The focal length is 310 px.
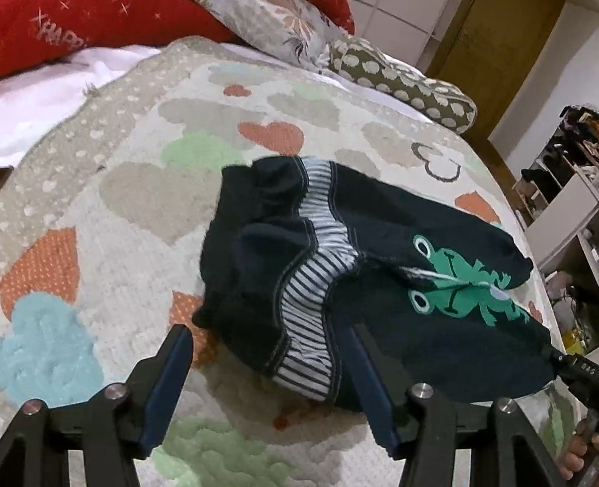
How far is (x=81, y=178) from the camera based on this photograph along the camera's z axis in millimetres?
244

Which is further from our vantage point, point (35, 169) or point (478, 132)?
point (478, 132)

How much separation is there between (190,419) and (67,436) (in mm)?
123

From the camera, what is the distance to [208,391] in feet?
0.570

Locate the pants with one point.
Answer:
(371,293)

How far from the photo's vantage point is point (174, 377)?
0.286ft

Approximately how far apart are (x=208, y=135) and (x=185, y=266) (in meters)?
0.196

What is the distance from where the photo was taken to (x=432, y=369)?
232 mm

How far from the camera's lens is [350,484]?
0.165 meters

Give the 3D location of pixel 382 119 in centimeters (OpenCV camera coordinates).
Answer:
(17.3, -25.1, 57.2)

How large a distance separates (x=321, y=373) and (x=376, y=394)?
0.099 meters

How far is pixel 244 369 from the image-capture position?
0.626 ft

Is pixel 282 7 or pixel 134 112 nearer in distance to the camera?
pixel 134 112

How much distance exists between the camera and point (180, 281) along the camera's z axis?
0.217 m

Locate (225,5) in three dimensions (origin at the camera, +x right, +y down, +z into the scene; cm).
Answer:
(-15.1, -54.2, 52.3)

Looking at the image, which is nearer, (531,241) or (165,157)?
(165,157)

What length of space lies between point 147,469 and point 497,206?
24.61 inches

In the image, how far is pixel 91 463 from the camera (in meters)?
0.041

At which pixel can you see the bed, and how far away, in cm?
(122,193), 25.1 cm
